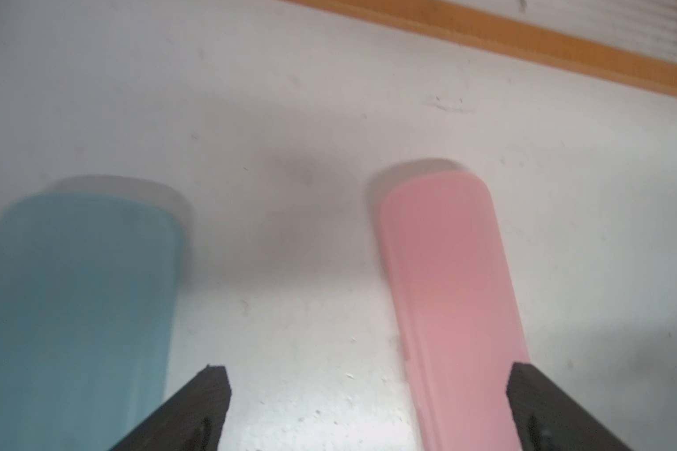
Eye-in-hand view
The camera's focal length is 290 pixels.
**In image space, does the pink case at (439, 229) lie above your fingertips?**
yes

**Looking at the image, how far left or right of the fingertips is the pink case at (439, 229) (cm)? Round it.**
right 6 centimetres

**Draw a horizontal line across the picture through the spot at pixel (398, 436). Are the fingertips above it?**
yes

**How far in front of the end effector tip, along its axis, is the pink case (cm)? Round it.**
11 centimetres

